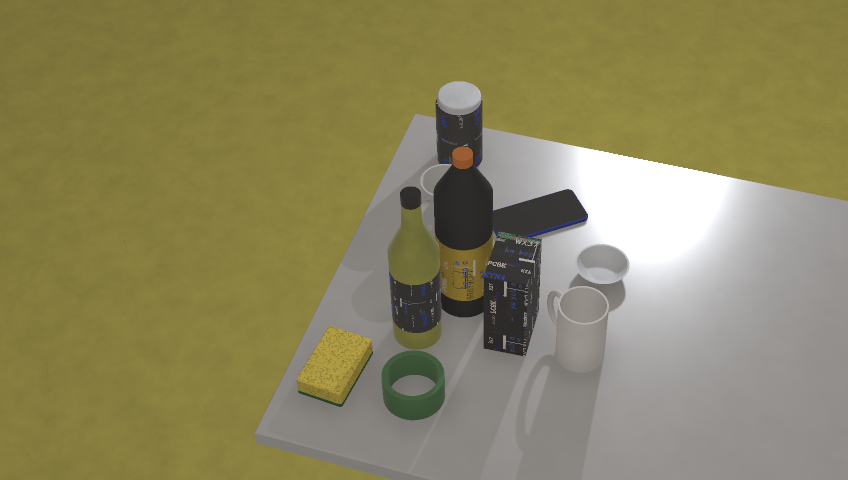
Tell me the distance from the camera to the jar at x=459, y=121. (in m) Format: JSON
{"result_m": 2.37}
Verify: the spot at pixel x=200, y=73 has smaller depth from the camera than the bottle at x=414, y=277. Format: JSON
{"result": false}
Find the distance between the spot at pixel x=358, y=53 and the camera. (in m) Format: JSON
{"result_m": 4.01}
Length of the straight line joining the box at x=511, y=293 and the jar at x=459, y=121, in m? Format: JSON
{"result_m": 0.40}
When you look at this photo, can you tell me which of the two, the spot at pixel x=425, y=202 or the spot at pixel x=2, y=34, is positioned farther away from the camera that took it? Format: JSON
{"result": "spot at pixel x=2, y=34"}
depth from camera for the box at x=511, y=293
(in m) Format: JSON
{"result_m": 2.09}
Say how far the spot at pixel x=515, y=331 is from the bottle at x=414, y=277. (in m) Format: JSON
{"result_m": 0.19}
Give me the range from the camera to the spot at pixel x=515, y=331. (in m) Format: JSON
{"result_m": 2.15}
